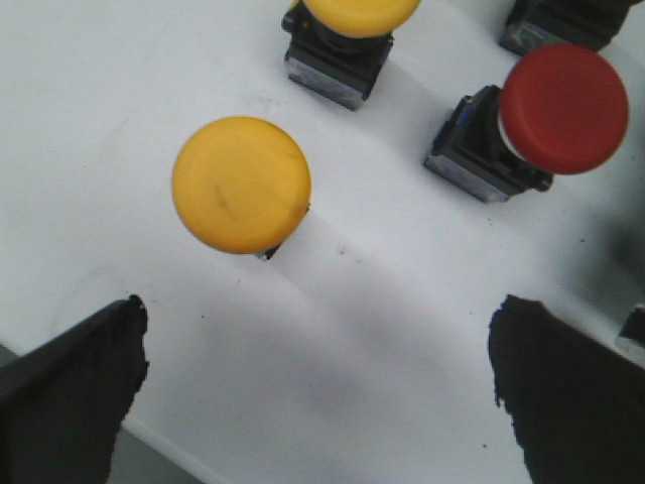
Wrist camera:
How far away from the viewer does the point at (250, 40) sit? 0.213 metres or so.
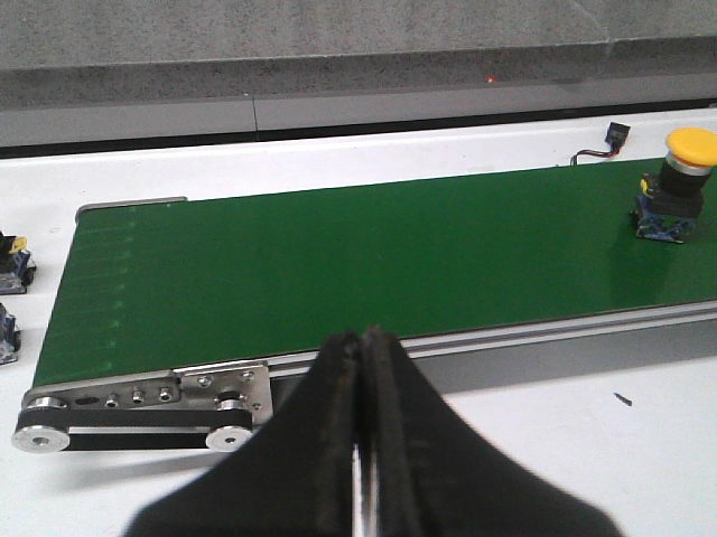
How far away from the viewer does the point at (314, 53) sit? 0.531 metres or so.
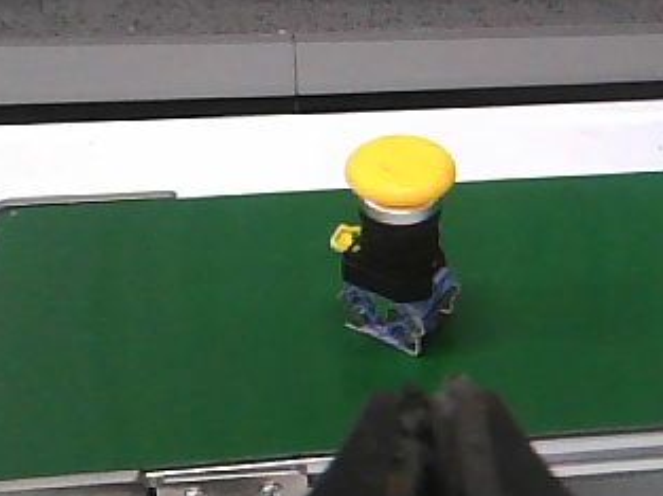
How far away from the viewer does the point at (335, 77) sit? 0.634 metres or so.
